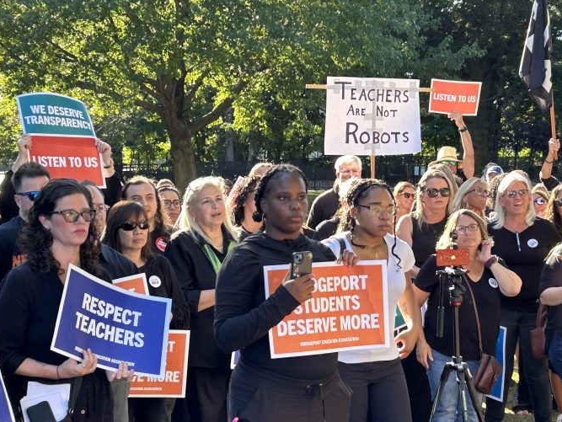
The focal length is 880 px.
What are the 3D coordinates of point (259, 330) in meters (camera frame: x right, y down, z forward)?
(-0.09, 0.51, 3.77)

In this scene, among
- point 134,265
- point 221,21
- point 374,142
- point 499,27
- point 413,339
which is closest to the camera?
point 134,265

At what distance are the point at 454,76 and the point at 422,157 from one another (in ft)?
18.8

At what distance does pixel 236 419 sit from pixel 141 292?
3.69ft

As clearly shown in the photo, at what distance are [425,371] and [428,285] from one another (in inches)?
39.2

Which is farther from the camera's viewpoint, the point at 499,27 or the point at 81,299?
the point at 499,27

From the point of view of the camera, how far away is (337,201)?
8177 mm

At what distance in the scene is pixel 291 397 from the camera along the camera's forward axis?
156 inches

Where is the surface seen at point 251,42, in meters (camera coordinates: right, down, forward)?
(-0.81, -4.63, 24.27)

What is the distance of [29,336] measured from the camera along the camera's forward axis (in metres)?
3.95

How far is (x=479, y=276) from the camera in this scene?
21.6ft

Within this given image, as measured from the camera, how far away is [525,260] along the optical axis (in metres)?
7.38

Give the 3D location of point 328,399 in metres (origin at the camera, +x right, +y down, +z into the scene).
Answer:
(0.22, 0.87, 4.06)

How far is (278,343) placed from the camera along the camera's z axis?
13.0ft

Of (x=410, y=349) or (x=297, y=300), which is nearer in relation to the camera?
(x=297, y=300)

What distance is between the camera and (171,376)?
5456 millimetres

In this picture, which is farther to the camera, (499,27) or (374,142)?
(499,27)

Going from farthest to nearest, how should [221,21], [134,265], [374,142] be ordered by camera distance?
[221,21] > [374,142] > [134,265]

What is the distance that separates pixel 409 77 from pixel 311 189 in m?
9.34

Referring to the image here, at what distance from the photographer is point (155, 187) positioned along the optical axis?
703 centimetres

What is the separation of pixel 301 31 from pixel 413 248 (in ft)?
61.6

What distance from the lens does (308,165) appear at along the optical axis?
124 ft

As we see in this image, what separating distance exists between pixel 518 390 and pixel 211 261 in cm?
409
